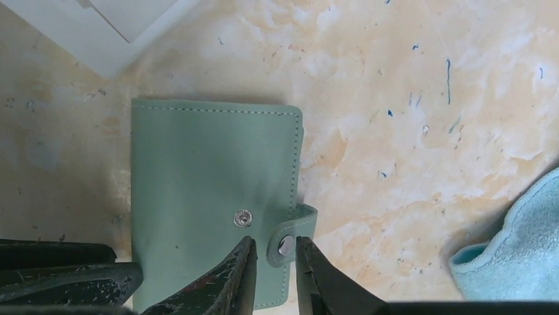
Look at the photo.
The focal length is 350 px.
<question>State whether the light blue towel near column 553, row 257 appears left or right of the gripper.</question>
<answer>Right</answer>
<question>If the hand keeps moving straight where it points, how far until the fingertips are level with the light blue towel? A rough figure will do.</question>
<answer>3 cm</answer>
